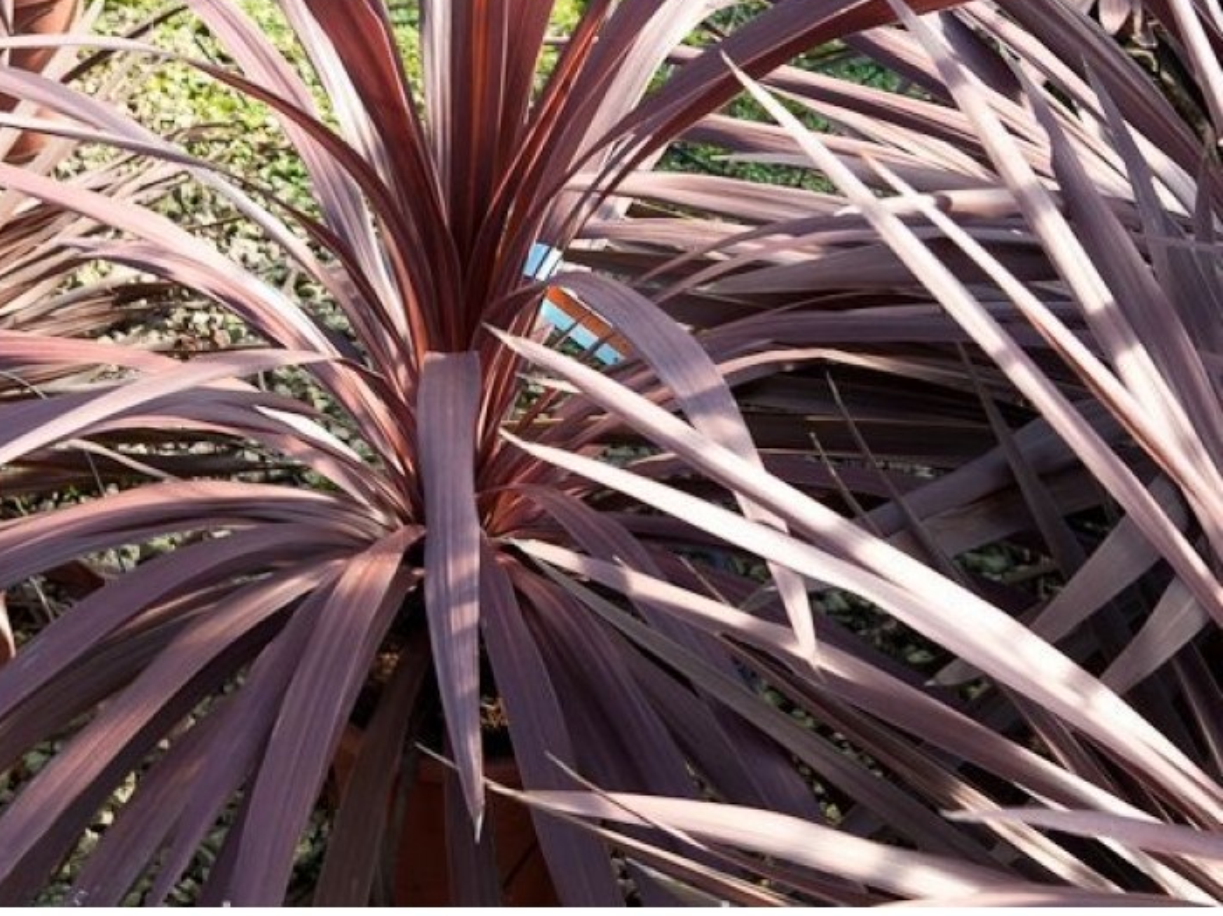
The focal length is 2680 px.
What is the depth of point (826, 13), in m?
1.817
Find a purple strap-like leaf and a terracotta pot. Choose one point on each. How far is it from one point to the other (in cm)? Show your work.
Purple strap-like leaf: pixel (454, 553), depth ≈ 166.2 cm
Terracotta pot: pixel (433, 836), depth ≈ 207.6 cm
Offset in the image plane ≈ 26.7 cm
Depth offset = 207.6 - 166.2 = 41.4 cm
Distance = sqrt(offset in the image plane^2 + depth offset^2) = sqrt(26.7^2 + 41.4^2) = 49.3 cm
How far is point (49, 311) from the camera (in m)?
2.521
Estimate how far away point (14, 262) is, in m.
2.508
